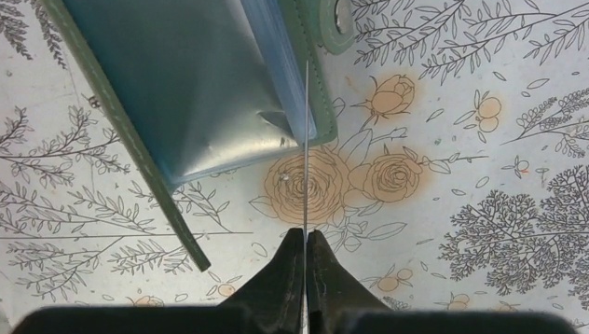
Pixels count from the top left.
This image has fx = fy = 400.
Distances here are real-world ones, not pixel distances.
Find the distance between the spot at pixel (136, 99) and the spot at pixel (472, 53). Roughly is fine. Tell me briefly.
Best guess: 14 centimeters.
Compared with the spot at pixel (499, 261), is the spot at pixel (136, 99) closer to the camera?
yes
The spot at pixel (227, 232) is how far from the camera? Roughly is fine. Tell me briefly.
It's roughly 20 centimeters from the lens.
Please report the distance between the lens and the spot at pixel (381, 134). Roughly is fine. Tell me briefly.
It's 18 centimeters away.
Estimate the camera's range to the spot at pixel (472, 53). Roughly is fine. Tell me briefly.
Approximately 17 centimeters.
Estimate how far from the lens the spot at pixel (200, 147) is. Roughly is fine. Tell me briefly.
16 centimeters.
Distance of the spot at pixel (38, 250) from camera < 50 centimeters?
yes
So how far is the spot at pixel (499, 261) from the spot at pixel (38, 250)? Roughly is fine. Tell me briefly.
24 centimeters
